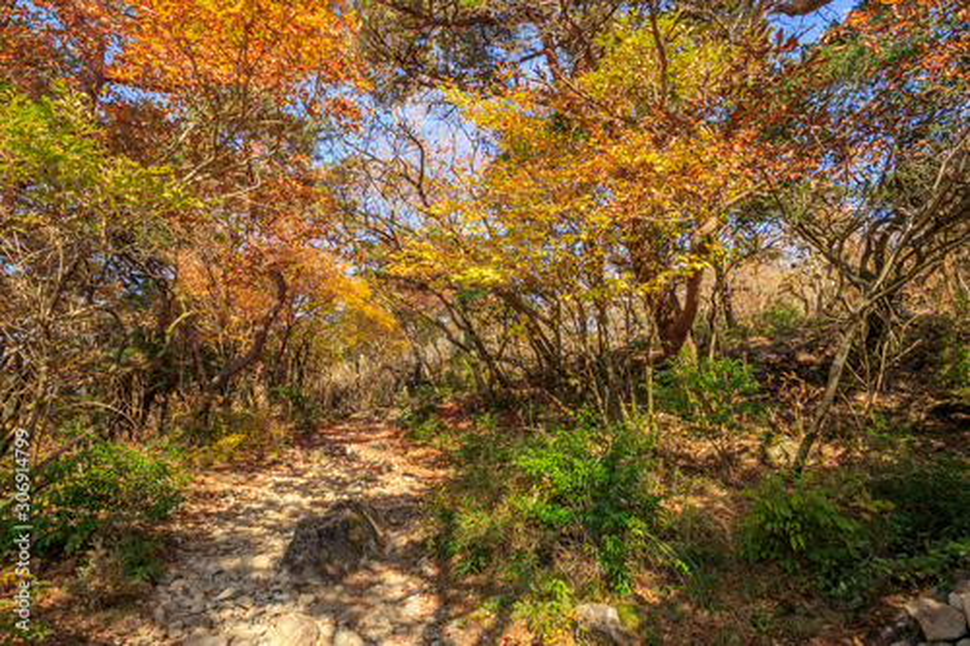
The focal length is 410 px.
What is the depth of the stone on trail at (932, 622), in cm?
260.2
